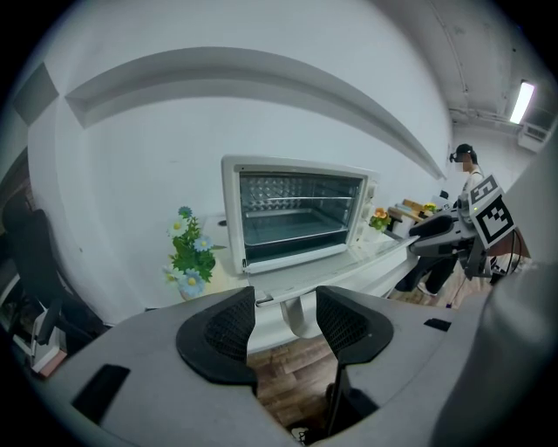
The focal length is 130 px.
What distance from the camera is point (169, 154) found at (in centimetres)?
43.6

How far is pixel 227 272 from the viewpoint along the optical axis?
31.1 cm

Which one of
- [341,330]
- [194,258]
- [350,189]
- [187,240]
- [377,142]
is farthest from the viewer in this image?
[377,142]

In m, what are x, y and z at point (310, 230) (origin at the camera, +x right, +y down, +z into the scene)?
(0.084, 0.023, 0.382)

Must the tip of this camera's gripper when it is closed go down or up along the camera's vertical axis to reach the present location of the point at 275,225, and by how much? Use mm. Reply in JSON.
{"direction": "up", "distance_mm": 45}

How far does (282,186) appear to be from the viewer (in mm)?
494

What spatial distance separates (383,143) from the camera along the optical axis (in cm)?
85.9

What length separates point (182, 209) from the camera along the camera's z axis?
28.4 centimetres

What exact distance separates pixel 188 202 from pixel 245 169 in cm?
51.2

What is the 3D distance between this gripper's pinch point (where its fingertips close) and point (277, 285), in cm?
20.3

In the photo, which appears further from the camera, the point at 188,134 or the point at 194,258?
the point at 188,134

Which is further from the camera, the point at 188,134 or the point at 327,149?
the point at 327,149

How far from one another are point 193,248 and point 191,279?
0.070 meters

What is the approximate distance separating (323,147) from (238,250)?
0.738 m

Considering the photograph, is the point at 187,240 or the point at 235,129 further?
the point at 235,129

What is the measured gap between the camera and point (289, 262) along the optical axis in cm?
33.3

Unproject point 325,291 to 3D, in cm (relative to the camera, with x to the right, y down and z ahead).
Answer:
(3.0, 4.7, 8.2)

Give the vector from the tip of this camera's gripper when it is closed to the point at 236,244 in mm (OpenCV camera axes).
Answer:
(-98, -12, 140)

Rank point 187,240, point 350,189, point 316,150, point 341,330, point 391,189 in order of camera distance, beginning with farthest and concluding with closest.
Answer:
point 391,189 > point 316,150 > point 350,189 > point 187,240 > point 341,330

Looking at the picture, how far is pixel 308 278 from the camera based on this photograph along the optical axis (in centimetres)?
31.4

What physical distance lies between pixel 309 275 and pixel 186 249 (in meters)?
0.281

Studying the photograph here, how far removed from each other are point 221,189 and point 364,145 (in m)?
1.011

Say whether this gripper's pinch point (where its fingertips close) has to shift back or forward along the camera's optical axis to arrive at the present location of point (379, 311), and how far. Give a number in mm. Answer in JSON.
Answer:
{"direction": "back", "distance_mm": 60}

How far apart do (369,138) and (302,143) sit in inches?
23.53

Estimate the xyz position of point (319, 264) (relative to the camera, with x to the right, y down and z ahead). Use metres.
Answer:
(0.105, 0.119, 0.358)

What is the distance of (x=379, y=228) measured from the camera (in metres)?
0.428

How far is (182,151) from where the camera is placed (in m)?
0.456
